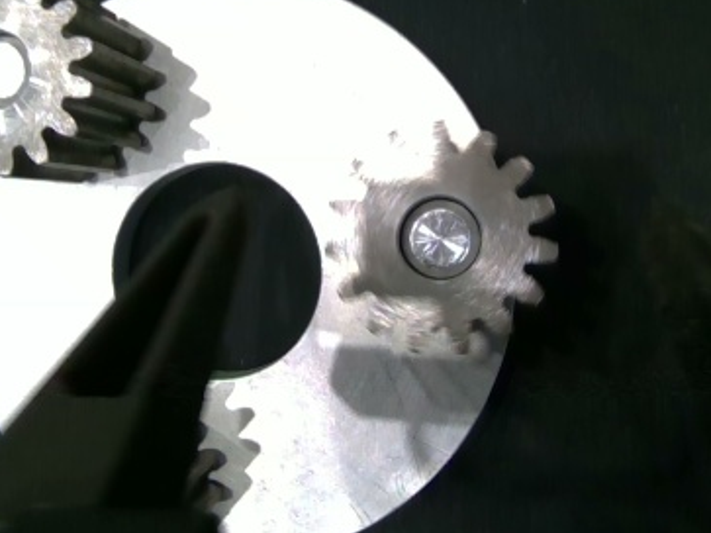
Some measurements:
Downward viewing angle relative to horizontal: 80 deg
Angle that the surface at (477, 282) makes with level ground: 1 deg
